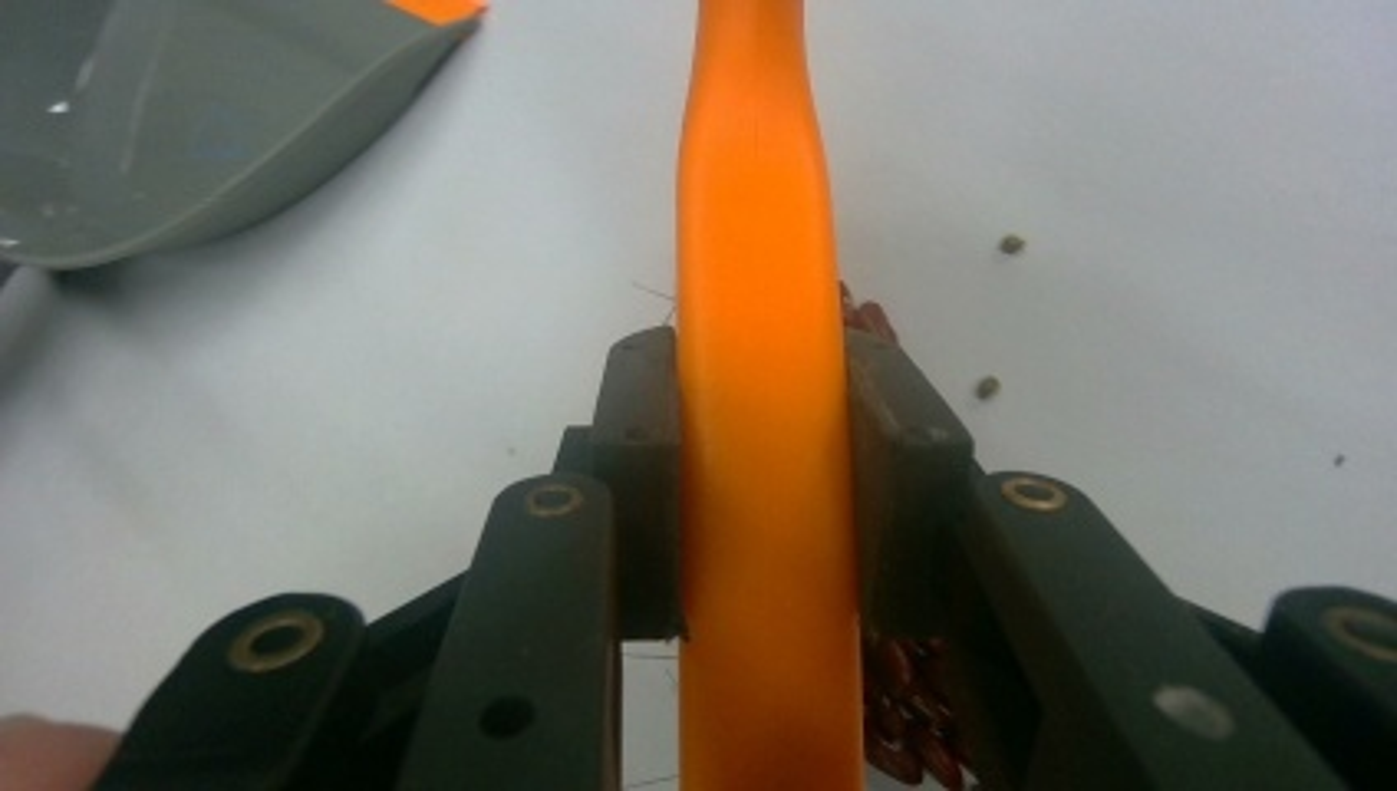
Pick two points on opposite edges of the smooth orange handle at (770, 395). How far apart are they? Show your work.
Real size ≈ 2.0 cm
Edges: (683, 395), (845, 395)
Size in pixels = 845 − 683 = 162 px
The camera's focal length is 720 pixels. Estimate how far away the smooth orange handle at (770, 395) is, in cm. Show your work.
Depth = focal length × real size / size in pixels = 720 × 2.0 / 162 = 8.9 cm
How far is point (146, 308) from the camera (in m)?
0.24
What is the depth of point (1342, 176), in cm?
15.4
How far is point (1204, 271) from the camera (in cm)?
15.6
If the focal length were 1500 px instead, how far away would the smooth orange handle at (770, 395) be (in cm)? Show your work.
Depth = focal length × real size / size in pixels = 1500 × 2.0 / 162 = 18.5 cm
